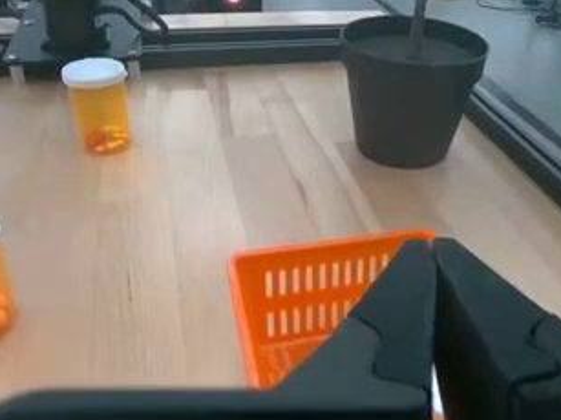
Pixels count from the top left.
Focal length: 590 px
<question>Which is nearer to the camera, would you say: the surface at x=430, y=105 or the surface at x=143, y=373?</question>
<answer>surface at x=143, y=373</answer>
<question>Estimate how far from the lens the surface at x=52, y=364 is. Use mm.</question>
<answer>322</answer>
<question>The surface at x=302, y=152 is how far from the surface at x=30, y=21? Use mm.</question>
<answer>371</answer>
<question>Tell me the distance between the surface at x=143, y=373 and the surface at x=97, y=218. Use mm.</question>
<answer>144</answer>
<question>Based on this photo, what's the distance between the surface at x=430, y=105 and the surface at x=52, y=364? Use mm.</question>
<answer>301</answer>
